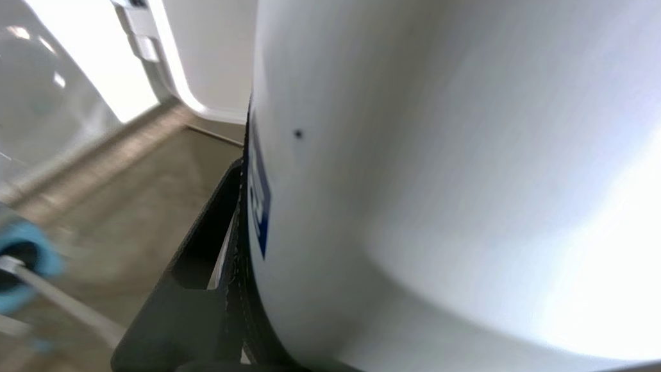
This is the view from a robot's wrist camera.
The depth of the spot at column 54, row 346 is 53cm.
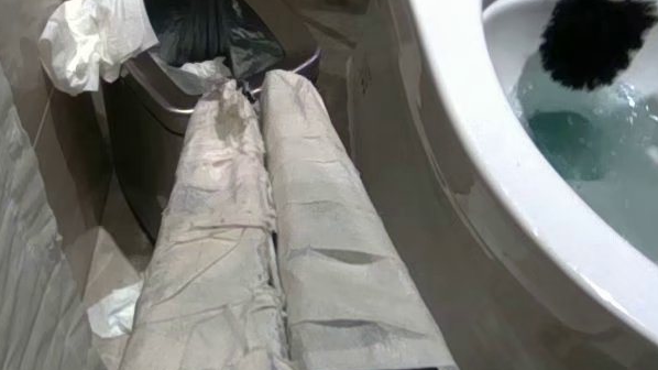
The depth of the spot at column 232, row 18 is 78cm.
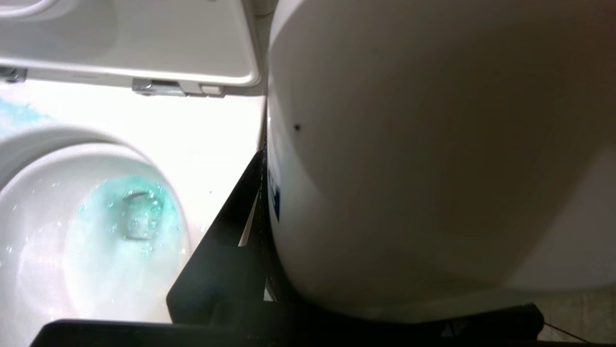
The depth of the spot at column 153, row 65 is 30cm.
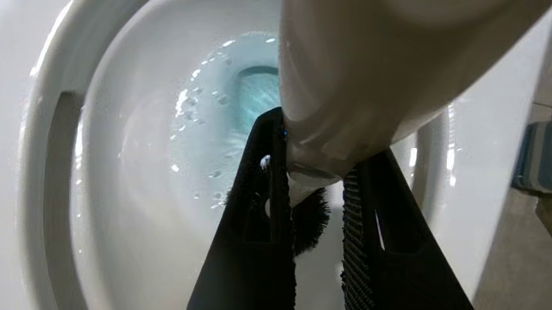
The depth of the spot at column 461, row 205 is 28cm.
